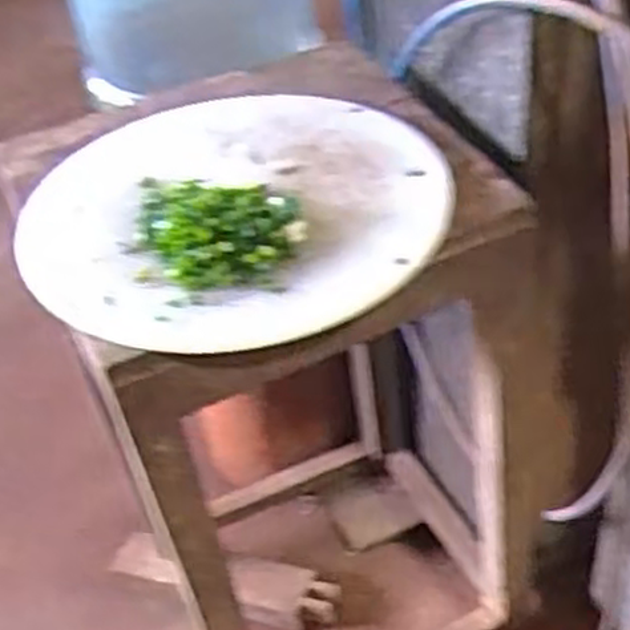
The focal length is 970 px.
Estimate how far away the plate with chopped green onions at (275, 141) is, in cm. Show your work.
Endpoints: (16, 268), (452, 182)
True size ~ 34.9 cm
Apparent size = sqrt((452 - 16)**2 + (268 - 182)**2) = 444 px
Distance from the camera = focal length * true size / apparent size = 970 * 34.9 / 444 = 76.2 cm
